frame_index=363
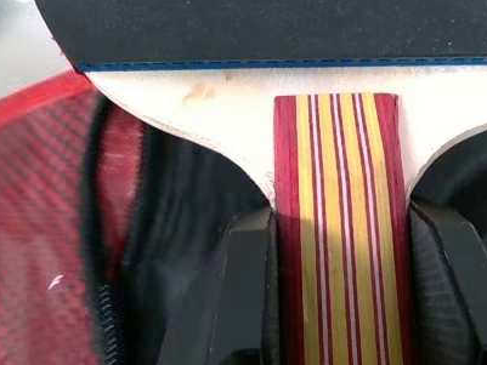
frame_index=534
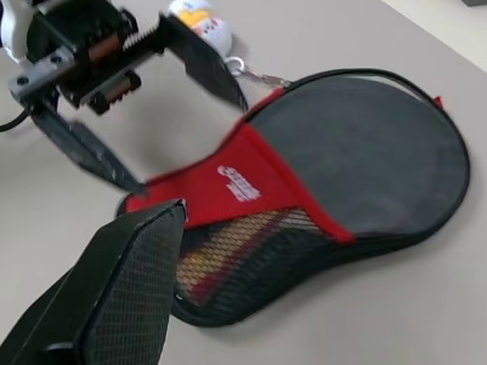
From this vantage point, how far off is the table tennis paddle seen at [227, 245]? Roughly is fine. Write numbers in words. Thirty-one centimetres.
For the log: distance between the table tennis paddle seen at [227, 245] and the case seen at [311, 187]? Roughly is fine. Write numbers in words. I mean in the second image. Eight centimetres.
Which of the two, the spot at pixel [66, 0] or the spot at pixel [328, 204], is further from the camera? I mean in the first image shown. The spot at pixel [66, 0].
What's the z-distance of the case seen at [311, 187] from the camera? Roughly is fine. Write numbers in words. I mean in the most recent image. Thirty-five centimetres.
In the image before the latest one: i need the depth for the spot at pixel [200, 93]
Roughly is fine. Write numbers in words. Ten centimetres.
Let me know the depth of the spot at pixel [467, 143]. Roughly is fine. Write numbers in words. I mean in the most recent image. Forty-two centimetres.
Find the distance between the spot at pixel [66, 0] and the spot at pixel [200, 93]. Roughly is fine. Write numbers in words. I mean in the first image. Four centimetres.
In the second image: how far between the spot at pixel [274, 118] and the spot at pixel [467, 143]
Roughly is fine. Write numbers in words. Eighteen centimetres.
